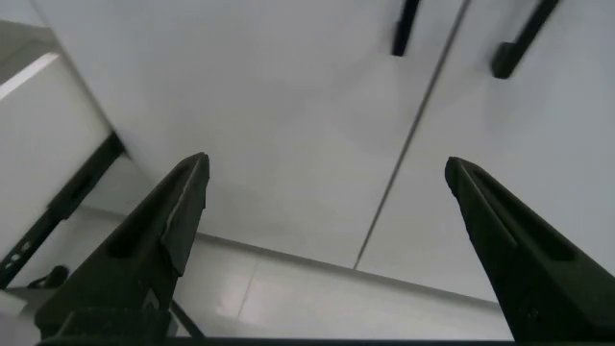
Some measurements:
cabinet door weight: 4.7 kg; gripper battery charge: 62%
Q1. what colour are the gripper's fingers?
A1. they're black.

Q2. For this image, determine the depth of the white cabinet door at x=287, y=125. I need it in cm. Roughly is fine.
A2. 38

Q3. Pick the nearer of the spot at x=307, y=39 and the spot at x=366, y=243.
A3. spot at x=307, y=39

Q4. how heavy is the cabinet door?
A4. 4.7 kg

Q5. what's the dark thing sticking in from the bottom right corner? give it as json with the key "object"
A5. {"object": "gripper finger"}

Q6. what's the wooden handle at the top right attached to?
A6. the handle at the top right looks black rather than wooden, and it's on a white cabinet front.

